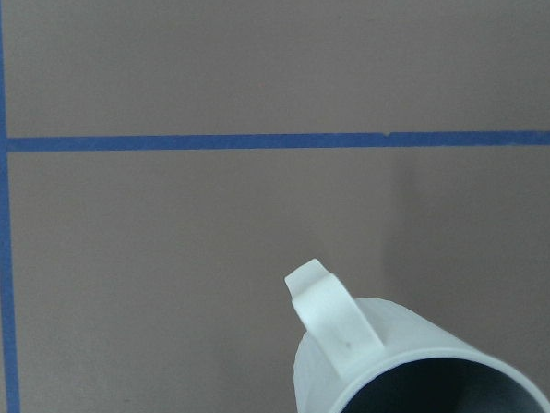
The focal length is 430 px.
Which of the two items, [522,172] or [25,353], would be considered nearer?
[522,172]

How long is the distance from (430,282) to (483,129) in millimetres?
108

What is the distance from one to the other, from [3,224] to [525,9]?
38.5 centimetres

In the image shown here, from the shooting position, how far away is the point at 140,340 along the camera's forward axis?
0.30 m

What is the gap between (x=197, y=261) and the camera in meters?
0.30

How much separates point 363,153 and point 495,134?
3.48 inches

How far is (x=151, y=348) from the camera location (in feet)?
0.99

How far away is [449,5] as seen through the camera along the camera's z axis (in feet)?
0.94

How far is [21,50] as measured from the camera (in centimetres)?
29.9

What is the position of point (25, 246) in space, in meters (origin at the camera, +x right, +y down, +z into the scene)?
(-0.176, 0.028, 0.303)

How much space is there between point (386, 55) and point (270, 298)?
18.2 centimetres

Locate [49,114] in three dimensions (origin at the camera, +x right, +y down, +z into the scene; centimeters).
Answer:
(-15.6, -6.4, 29.9)

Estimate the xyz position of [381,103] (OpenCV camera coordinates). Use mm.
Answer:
(72, -69, 289)

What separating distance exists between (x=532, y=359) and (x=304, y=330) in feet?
0.52

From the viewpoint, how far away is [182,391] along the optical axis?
30.2 centimetres

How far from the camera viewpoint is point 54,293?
0.30m

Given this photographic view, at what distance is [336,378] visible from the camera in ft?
0.49

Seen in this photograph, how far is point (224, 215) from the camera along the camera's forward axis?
296mm

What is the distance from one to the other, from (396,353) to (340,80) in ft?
0.64
